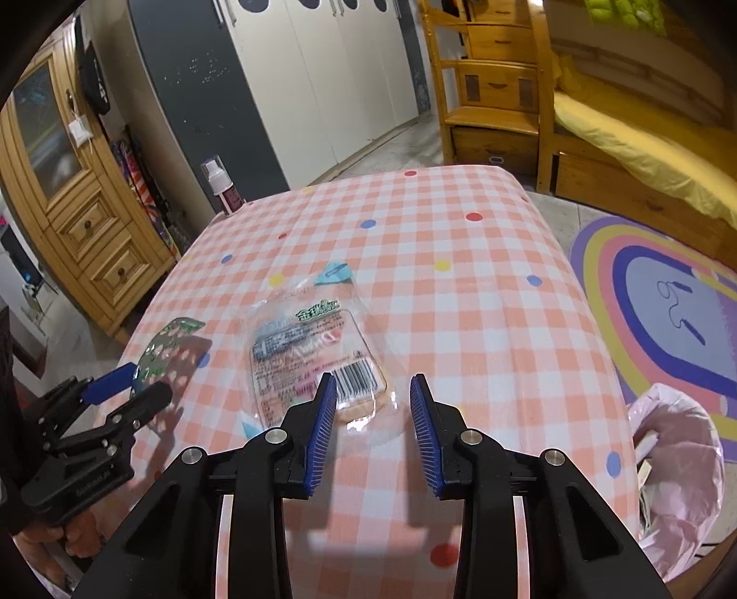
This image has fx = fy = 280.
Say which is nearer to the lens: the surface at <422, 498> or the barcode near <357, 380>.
Closer: the surface at <422, 498>
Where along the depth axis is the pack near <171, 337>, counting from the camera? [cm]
Roughly 18.6 centimetres.
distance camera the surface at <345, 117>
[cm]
The depth is 132.8 centimetres.
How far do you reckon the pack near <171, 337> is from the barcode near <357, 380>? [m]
Around 0.157 metres.
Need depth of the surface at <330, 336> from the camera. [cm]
Depth: 18.2 centimetres.
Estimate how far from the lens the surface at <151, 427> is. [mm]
Its depth is about 161 millimetres.
